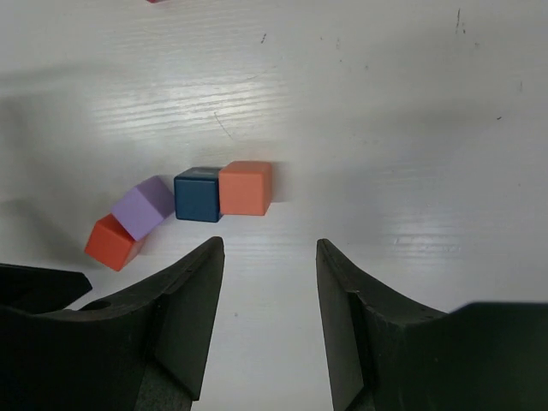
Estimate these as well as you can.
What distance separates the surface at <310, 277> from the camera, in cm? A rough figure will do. 26
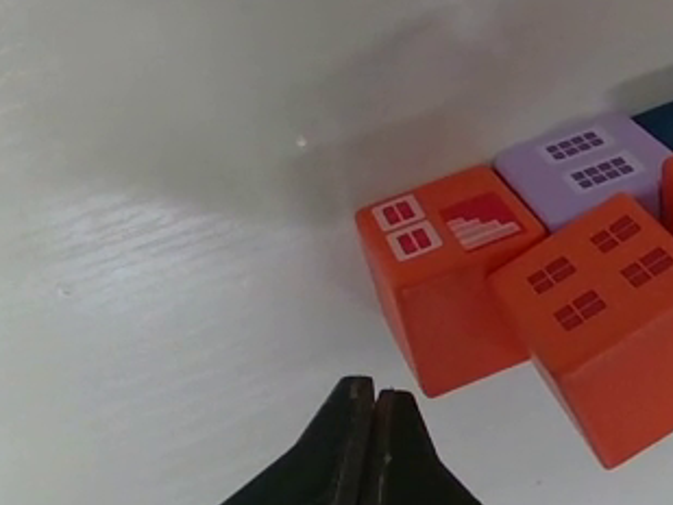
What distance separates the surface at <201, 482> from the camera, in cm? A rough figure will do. 20
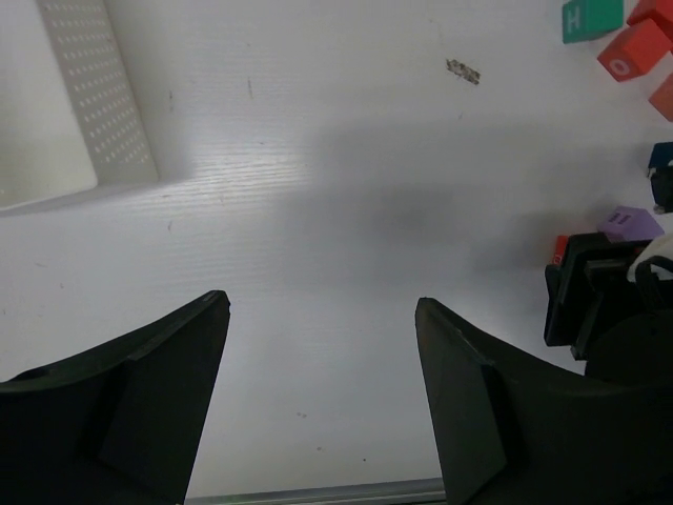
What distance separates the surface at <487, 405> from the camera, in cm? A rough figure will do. 8
